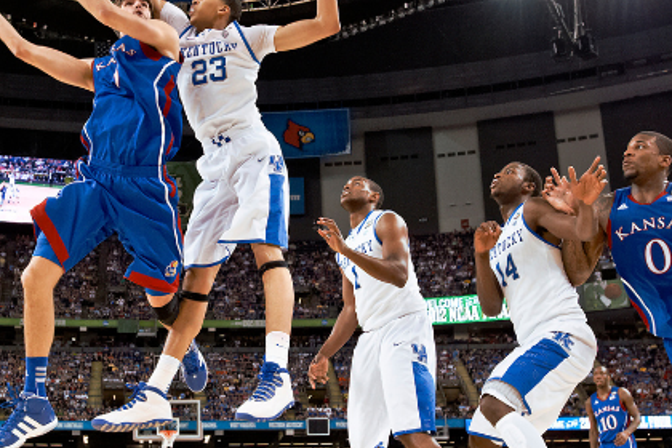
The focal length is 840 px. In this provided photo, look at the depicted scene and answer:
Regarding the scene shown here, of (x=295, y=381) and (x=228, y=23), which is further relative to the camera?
(x=295, y=381)

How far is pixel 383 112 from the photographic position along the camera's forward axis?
3718cm

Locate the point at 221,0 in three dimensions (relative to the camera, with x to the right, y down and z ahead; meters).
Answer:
(-0.73, -1.42, 5.26)

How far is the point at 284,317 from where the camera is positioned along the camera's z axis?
5160mm

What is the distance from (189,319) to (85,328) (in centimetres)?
3073

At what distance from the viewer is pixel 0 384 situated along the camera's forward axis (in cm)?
2943

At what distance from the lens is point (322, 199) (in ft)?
122

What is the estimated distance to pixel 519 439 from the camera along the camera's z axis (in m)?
5.42

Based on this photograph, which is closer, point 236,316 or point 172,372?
point 172,372

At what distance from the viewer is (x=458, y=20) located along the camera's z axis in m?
35.6

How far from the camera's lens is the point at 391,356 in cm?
600

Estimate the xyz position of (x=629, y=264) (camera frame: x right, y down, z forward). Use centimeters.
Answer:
(177, 25, 547)

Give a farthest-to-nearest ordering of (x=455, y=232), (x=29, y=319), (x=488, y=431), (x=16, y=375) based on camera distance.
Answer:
(x=455, y=232) > (x=16, y=375) > (x=488, y=431) > (x=29, y=319)

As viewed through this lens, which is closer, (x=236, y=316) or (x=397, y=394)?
(x=397, y=394)

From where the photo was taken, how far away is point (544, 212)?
19.3 feet

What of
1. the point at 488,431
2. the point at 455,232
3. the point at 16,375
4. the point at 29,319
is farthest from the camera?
the point at 455,232

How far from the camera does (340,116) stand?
119ft

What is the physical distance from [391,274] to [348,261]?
0.71 m

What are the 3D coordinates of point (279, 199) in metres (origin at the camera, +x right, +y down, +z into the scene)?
(-0.35, -0.15, 5.09)

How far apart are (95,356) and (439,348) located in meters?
13.8

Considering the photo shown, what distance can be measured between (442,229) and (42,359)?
33.2 metres

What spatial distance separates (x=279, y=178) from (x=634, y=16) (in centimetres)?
3196

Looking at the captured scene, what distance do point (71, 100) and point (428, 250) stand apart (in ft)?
54.4
